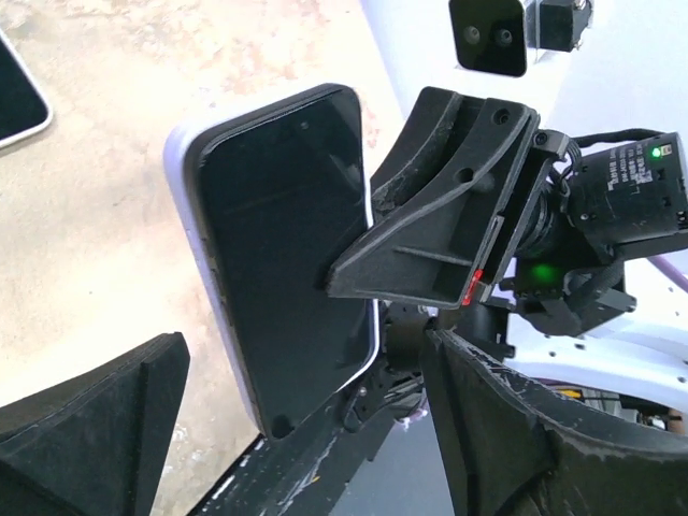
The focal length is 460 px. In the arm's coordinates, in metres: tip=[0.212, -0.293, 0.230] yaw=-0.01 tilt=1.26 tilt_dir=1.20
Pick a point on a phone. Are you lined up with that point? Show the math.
Phone: pixel (264, 172)
Going straight down, the gripper lands at: (235, 347)
Offset right in the picture ≈ -0.019 m (measured in the arm's xy plane; from this camera angle, the point appears right of the landing spot)
Offset up in the picture ≈ 0.053 m
Picture right, in the arm's axes = (cos(yaw), sin(yaw)) = (cos(-0.01), sin(-0.01)) = (1.000, -0.010)
Picture up, in the arm's axes = (-sin(yaw), cos(yaw)) = (0.010, 1.000)
Move = offset right * picture right + offset up * picture up = -0.019 * (1.000, -0.010) + 0.053 * (0.010, 1.000) = (-0.018, 0.053) m
New position = tip + move = (0.212, -0.293) + (-0.018, 0.053) = (0.194, -0.240) m
Distance to move = sqrt((-0.018)^2 + 0.053^2) = 0.056 m
Lined up (within 0.02 m)? 0.056 >= 0.02, so no
